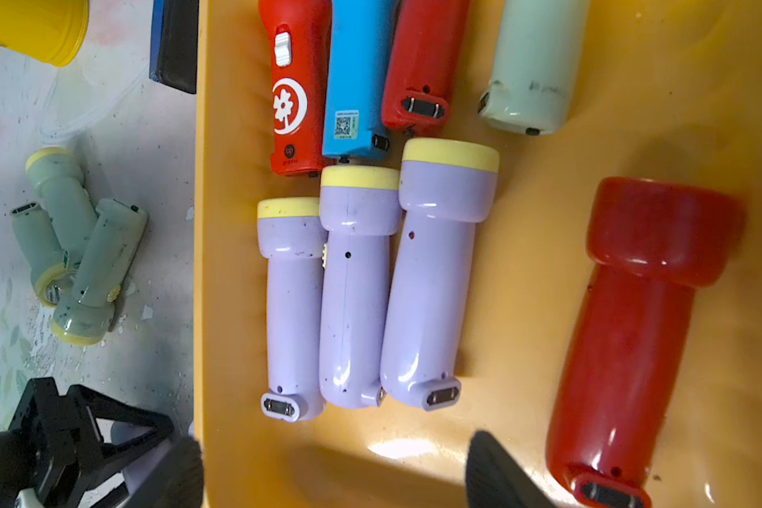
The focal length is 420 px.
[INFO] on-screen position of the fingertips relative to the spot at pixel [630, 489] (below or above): above
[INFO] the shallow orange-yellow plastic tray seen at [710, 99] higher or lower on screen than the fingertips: higher
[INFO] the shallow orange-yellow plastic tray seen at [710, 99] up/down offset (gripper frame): 5 centimetres up
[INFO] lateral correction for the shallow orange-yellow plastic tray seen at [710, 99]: right
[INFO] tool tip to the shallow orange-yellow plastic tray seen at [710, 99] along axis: 12 centimetres
